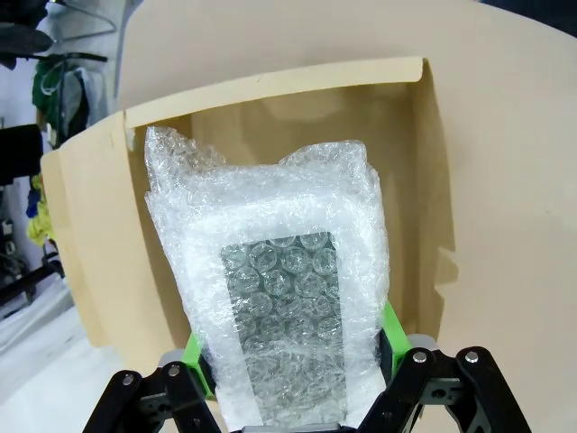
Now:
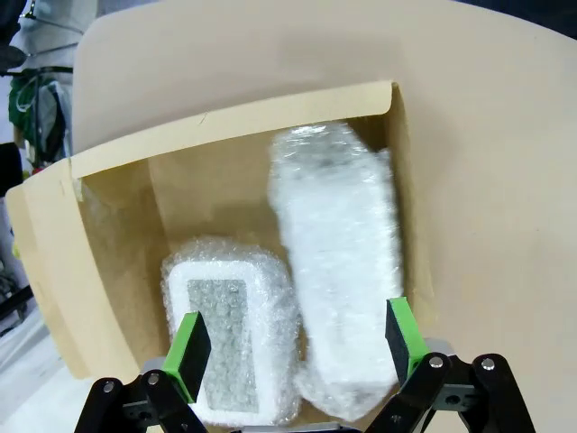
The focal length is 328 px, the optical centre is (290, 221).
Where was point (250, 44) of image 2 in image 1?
[293, 28]
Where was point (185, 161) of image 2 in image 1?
[226, 130]
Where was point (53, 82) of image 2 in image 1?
[79, 68]
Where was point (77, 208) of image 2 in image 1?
[126, 158]
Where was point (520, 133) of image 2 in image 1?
[532, 121]
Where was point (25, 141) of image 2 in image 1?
[47, 124]
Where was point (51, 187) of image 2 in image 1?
[98, 141]
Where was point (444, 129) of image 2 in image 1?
[465, 113]
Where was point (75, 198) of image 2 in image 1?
[125, 148]
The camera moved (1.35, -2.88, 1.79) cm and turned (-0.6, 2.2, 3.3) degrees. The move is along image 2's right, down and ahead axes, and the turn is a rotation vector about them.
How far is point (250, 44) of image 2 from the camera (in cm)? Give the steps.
In image 1: (293, 28)
Lens distortion: too large to triangulate
Estimated depth ~ 20.8 cm
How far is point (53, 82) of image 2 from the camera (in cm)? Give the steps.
In image 1: (79, 68)
Lens distortion: too large to triangulate
Estimated depth ~ 101.9 cm
